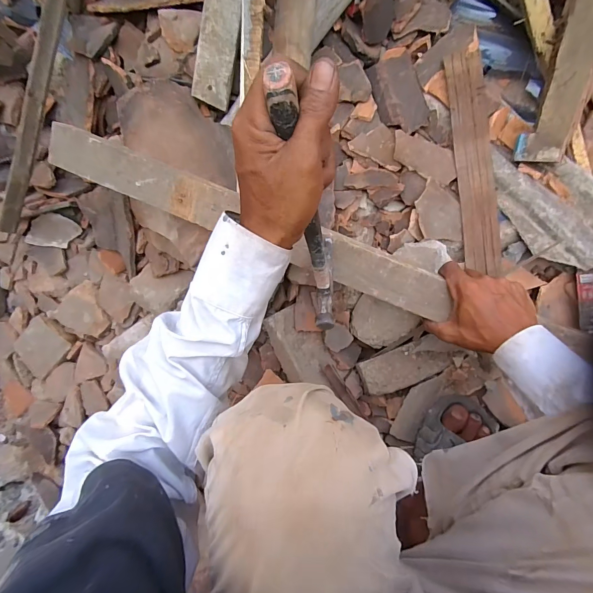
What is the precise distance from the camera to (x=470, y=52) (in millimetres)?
543

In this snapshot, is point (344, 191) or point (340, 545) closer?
point (340, 545)

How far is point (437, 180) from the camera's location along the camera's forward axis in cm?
54.1

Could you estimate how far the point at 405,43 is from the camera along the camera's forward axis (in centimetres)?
58.6

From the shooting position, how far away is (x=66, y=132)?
47.1cm

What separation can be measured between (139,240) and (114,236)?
2.40 inches

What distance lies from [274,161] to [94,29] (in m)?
0.67

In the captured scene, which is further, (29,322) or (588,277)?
(29,322)

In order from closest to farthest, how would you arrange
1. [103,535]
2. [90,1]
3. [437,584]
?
[103,535]
[437,584]
[90,1]

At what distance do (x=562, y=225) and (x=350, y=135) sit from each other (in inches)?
13.83

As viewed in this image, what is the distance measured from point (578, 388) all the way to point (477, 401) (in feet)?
0.79

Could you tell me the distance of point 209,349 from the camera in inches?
10.60

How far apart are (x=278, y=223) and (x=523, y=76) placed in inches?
21.60

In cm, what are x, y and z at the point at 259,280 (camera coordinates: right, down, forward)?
(-2.8, -1.2, 26.3)

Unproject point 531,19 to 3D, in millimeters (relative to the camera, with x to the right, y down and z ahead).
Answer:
(342, -403, 498)

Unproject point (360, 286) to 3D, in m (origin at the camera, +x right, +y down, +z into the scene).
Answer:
(0.086, -0.013, 0.463)

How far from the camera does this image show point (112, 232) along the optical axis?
0.67m

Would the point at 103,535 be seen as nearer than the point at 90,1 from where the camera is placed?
Yes

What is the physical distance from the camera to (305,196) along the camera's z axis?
23.0 cm

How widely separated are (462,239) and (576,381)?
26.6 centimetres

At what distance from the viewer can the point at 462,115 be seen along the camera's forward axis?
53.8 centimetres

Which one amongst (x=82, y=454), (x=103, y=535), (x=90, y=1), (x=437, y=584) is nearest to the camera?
(x=103, y=535)

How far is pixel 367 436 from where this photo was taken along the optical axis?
205 mm
